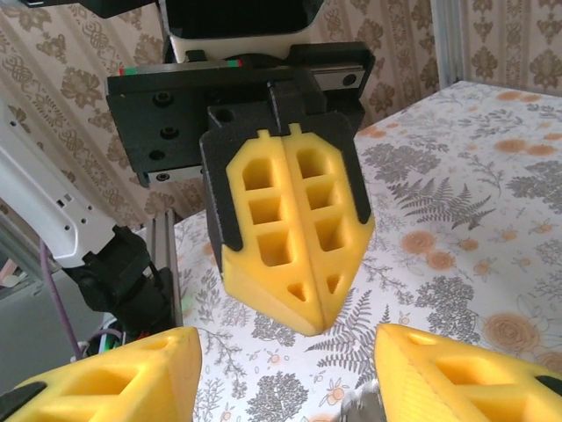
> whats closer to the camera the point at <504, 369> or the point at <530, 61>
The point at <504, 369>.
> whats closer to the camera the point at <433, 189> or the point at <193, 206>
The point at <433, 189>.
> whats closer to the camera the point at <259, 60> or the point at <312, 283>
The point at <312, 283>.
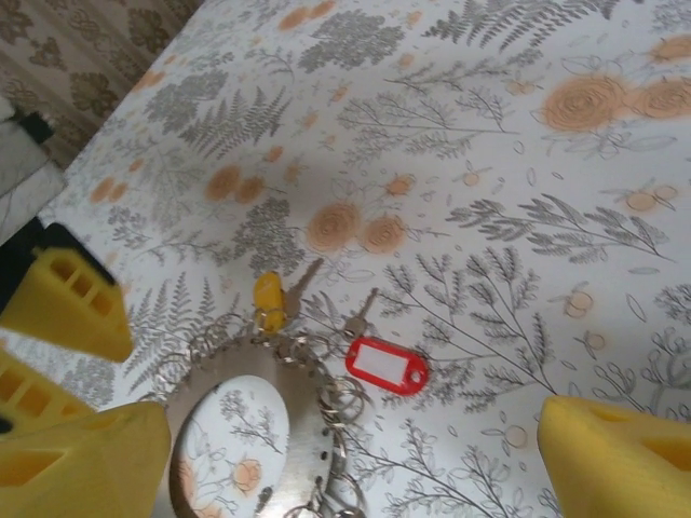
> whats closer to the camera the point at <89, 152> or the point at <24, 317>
The point at <24, 317>.
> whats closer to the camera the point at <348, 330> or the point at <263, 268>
The point at <348, 330>.
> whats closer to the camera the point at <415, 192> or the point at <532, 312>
The point at <532, 312>.
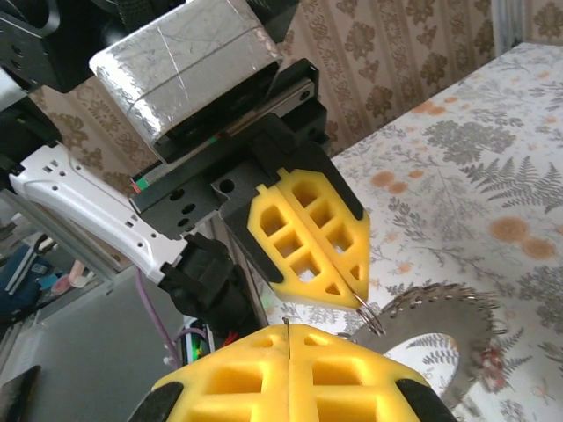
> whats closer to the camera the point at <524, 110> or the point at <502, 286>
The point at <502, 286>.
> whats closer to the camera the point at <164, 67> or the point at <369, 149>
The point at <164, 67>.
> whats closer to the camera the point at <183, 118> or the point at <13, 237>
The point at <183, 118>.
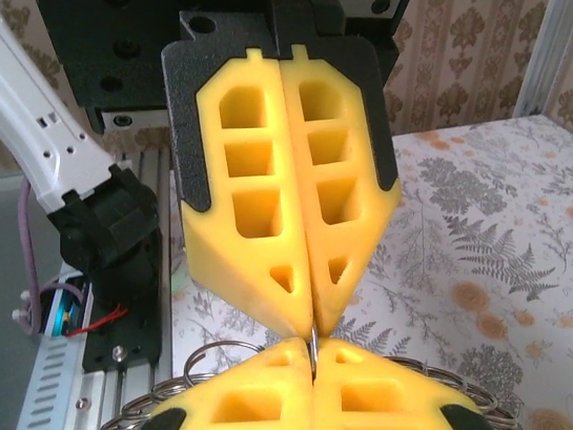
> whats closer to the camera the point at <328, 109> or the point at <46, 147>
The point at <328, 109>.
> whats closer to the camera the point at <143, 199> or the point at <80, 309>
The point at <143, 199>.
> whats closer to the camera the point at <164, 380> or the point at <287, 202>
The point at <287, 202>.
